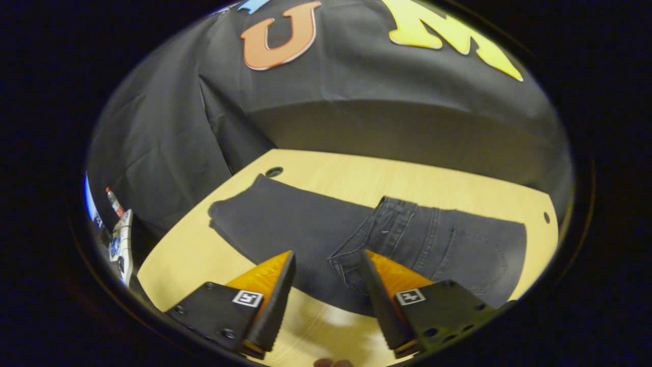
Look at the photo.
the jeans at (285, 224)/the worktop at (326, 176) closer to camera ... The jeans.
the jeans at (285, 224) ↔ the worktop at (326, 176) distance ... 18.3cm.
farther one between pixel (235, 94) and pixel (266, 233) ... Pixel (235, 94).
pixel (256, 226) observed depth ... 26.8cm.
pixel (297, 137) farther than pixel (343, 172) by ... 9.8cm.
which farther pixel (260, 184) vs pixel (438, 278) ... Pixel (260, 184).
